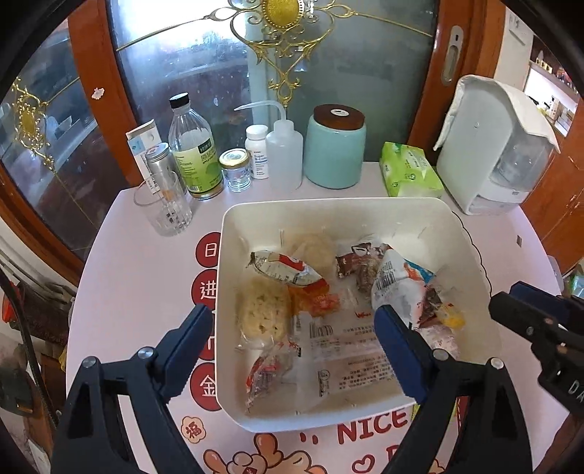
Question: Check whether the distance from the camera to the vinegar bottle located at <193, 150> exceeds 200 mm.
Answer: Yes.

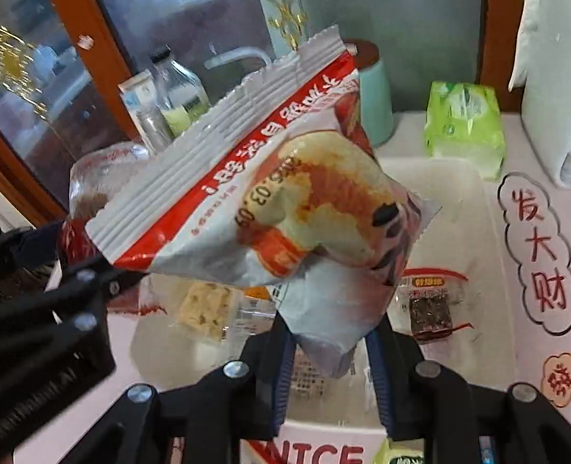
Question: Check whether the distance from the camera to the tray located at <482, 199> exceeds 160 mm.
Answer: Yes.

